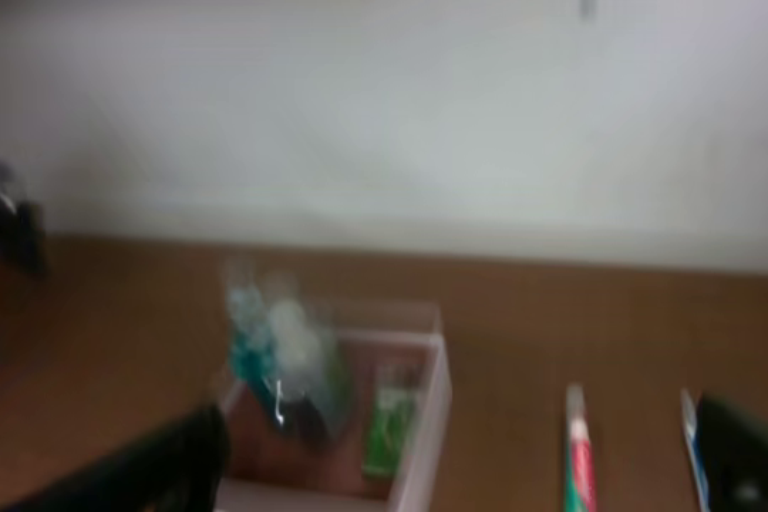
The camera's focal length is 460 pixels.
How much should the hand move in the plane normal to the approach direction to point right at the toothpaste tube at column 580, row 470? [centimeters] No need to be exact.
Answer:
12 centimeters right, 27 centimeters down.
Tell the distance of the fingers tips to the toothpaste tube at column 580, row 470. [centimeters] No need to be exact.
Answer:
37 centimeters.
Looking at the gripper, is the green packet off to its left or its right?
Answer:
Left.
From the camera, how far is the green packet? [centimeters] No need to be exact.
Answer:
49 centimeters.
